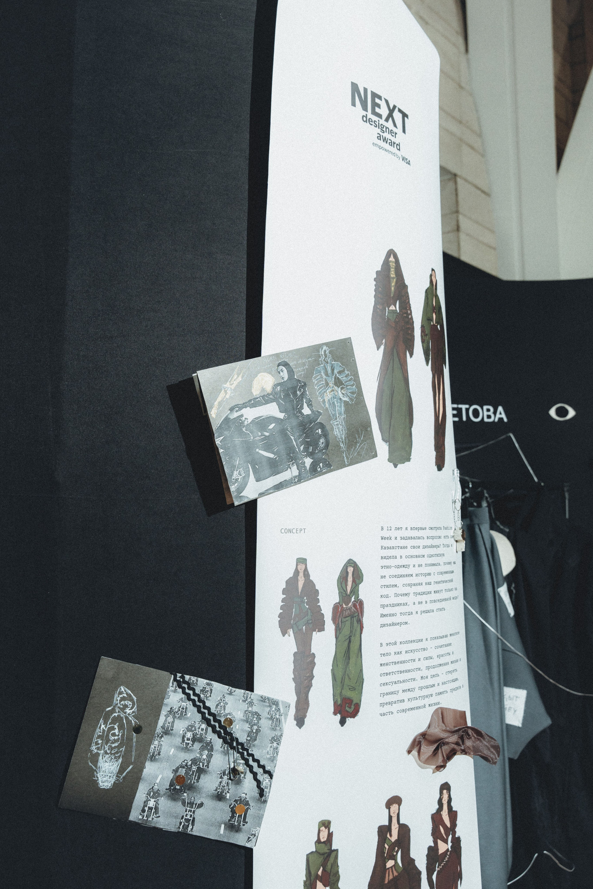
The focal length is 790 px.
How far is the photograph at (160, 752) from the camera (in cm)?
116.1
